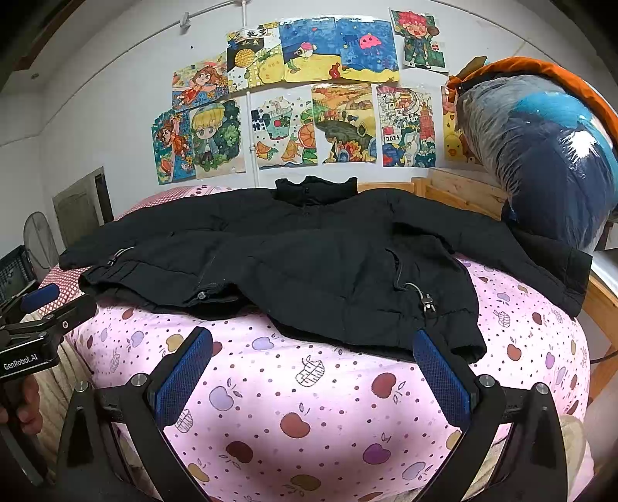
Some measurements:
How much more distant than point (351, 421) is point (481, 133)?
25.1 cm

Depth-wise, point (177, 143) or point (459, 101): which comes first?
Point (459, 101)

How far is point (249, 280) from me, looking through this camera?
18.0 cm

